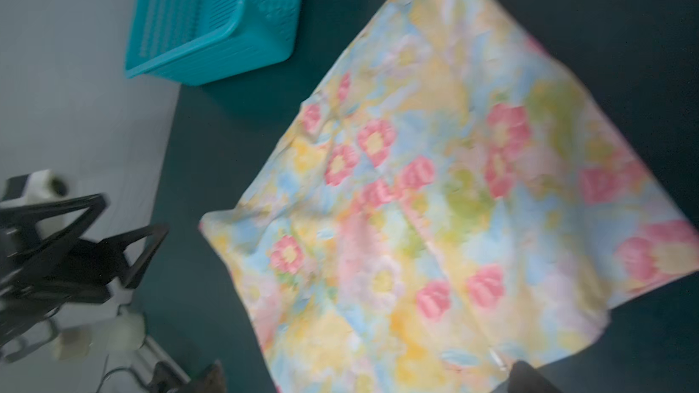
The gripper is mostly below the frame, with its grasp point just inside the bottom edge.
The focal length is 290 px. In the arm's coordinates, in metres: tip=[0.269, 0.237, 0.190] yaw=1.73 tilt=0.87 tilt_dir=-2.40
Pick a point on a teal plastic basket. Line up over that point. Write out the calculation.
Teal plastic basket: pixel (239, 3)
Spot straight below the gripper: (473, 325)
Gap right in the image ≈ -0.200 m
Gap up in the image ≈ 0.319 m
Image right, in the arm's axes = (cos(yaw), sin(yaw)) = (cos(1.73), sin(1.73)) = (-0.159, 0.987)
Image up, in the arm's axes = (-sin(yaw), cos(yaw)) = (-0.987, -0.159)
Move = gap right × image right + gap up × image up = -0.200 × (-0.159, 0.987) + 0.319 × (-0.987, -0.159) = (-0.283, -0.248) m
Goal = tip + move = (0.269, 0.237) + (-0.283, -0.248) = (-0.014, -0.011) m
Length of the move = √((-0.283)² + (-0.248)²) = 0.376 m
Lined up to begin with (within 0.02 m)? 0.376 ≥ 0.02, so no
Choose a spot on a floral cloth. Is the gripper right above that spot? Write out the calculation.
Floral cloth: pixel (451, 218)
Spot straight below the gripper: (473, 325)
Gap right in the image ≈ -0.010 m
Gap up in the image ≈ 0.083 m
Image right, in the arm's axes = (cos(yaw), sin(yaw)) = (cos(1.73), sin(1.73)) = (-0.159, 0.987)
Image up, in the arm's axes = (-sin(yaw), cos(yaw)) = (-0.987, -0.159)
Move = gap right × image right + gap up × image up = -0.010 × (-0.159, 0.987) + 0.083 × (-0.987, -0.159) = (-0.080, -0.023) m
Goal = tip + move = (0.269, 0.237) + (-0.080, -0.023) = (0.189, 0.214) m
Length of the move = √((-0.080)² + (-0.023)²) = 0.083 m
Lined up (within 0.02 m)? 0.083 ≥ 0.02, so no
